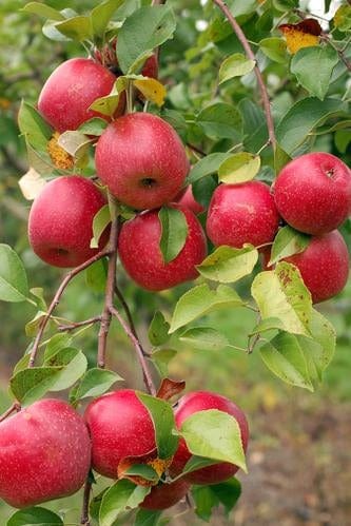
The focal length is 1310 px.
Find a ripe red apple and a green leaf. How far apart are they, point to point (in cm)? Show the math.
Ripe red apple: at (141, 160), depth ≈ 110.7 cm
Green leaf: at (202, 304), depth ≈ 102.7 cm
Difference in the image plane ≈ 12.9 cm
Depth difference = 110.7 - 102.7 = 8.0 cm
Total distance = sqrt(difference in the image plane^2 + depth difference^2) = sqrt(12.9^2 + 8.0^2) = 15.2 cm
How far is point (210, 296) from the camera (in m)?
1.027
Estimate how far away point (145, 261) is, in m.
1.166
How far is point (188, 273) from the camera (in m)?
1.175
